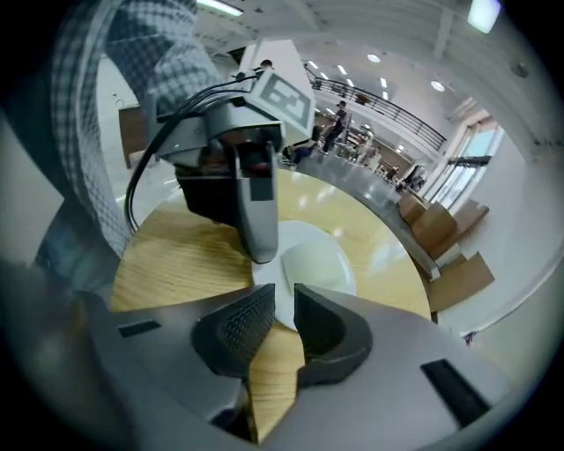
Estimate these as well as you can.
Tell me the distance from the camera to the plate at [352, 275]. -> 7.0 inches
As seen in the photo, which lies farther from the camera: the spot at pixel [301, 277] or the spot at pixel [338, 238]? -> The spot at pixel [338, 238]
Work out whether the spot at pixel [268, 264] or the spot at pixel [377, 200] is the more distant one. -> The spot at pixel [377, 200]
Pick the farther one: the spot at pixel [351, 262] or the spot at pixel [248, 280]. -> The spot at pixel [351, 262]
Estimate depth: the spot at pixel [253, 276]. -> 5.2 inches
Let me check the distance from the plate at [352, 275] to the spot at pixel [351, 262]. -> 1.1 inches
